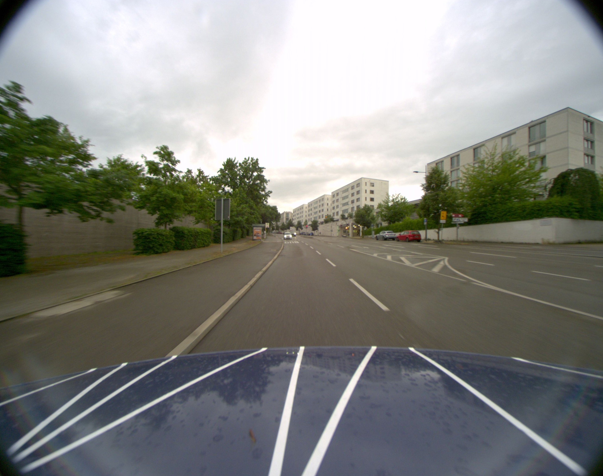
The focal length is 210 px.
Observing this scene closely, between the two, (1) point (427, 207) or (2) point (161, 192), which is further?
(1) point (427, 207)

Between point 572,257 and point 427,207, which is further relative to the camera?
point 427,207

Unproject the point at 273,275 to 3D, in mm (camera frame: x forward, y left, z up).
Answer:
(9222, 1230, -1625)

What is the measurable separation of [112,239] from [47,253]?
3.66 metres

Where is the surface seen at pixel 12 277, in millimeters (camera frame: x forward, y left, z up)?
(6752, 9116, -1244)

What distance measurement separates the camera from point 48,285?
6343mm

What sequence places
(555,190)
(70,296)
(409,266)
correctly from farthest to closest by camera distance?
(555,190), (409,266), (70,296)

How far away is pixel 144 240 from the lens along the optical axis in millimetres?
12893

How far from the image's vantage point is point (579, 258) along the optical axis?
11187 mm

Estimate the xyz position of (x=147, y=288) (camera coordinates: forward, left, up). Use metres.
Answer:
(6.29, 4.55, -1.49)

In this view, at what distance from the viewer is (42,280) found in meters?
6.85

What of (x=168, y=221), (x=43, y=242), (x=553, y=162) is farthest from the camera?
(x=553, y=162)

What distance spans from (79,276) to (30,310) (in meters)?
4.08

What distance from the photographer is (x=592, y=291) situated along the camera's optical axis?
18.5 ft

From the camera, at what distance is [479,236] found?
994 inches

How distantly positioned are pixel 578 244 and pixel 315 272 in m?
25.9

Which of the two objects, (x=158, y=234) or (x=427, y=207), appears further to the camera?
(x=427, y=207)

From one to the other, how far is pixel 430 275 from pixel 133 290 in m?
10.2

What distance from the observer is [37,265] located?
9534 mm

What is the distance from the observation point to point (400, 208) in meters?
46.6

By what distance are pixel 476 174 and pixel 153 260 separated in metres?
35.2

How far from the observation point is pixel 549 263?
9995 millimetres

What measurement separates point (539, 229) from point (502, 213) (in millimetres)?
3881
